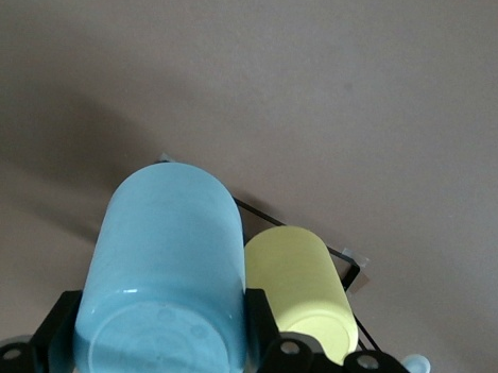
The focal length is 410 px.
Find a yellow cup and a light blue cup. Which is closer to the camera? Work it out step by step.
Yellow cup: at (289, 264), depth ≈ 29.2 cm
Light blue cup: at (161, 328), depth ≈ 12.2 cm
Depths: 12.2 < 29.2
Answer: light blue cup
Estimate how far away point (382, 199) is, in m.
0.410
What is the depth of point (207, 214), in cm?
16.7
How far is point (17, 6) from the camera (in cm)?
34.1
